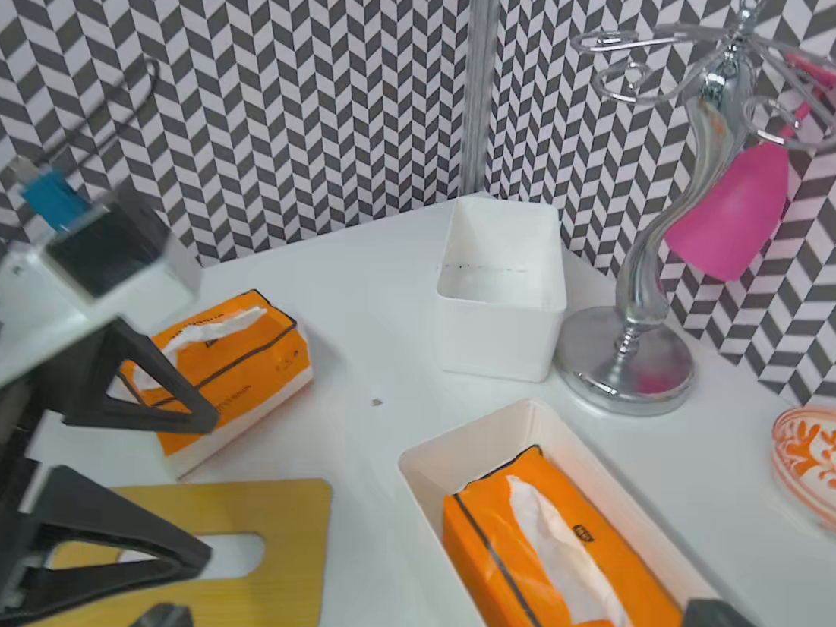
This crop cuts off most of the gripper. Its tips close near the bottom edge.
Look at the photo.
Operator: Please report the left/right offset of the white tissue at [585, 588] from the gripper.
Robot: Right 10.7cm.
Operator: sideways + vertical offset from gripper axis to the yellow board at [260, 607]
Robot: Left 10.5cm, down 24.9cm.
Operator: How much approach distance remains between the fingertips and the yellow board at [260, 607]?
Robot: ~18.1cm.
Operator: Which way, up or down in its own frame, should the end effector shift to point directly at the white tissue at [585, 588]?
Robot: Down.
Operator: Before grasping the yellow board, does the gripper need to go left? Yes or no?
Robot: Yes.
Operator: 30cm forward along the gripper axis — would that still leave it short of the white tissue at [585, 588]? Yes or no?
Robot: No.
